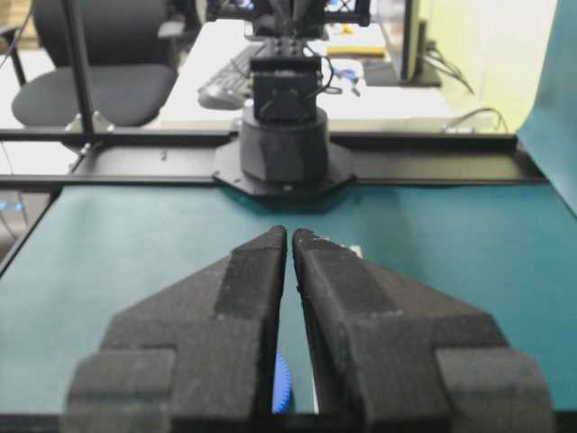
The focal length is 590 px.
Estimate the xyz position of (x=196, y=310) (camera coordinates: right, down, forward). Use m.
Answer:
(-0.011, 0.010, 0.071)

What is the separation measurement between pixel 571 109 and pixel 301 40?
34.7 centimetres

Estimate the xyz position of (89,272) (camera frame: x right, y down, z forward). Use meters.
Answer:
(-0.211, 0.052, 0.635)

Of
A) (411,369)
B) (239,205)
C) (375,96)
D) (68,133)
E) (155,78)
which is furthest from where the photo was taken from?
(155,78)

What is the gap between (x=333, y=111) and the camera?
1101 millimetres

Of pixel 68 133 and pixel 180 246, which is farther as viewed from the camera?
pixel 68 133

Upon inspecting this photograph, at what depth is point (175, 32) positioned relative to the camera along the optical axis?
1.969m

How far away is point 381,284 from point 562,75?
0.784 m

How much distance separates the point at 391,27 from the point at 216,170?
692mm

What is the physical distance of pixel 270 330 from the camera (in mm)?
74

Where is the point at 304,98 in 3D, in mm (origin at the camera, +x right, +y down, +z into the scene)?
(23, -152, 706)

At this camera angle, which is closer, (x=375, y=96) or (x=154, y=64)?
(x=375, y=96)

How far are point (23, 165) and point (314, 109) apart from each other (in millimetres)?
497

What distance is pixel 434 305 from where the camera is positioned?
0.071 m

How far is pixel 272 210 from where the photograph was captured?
0.737m

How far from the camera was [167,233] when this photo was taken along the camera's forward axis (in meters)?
0.699

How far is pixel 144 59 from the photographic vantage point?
7.019 ft

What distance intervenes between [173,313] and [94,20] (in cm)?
216.6

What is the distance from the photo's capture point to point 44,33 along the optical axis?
79.92 inches

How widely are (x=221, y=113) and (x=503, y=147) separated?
0.493 m

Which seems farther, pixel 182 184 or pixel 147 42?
pixel 147 42

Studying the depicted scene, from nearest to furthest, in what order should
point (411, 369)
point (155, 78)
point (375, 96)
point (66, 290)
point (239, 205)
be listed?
point (411, 369) < point (66, 290) < point (239, 205) < point (375, 96) < point (155, 78)

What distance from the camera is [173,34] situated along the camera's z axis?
1.964 meters
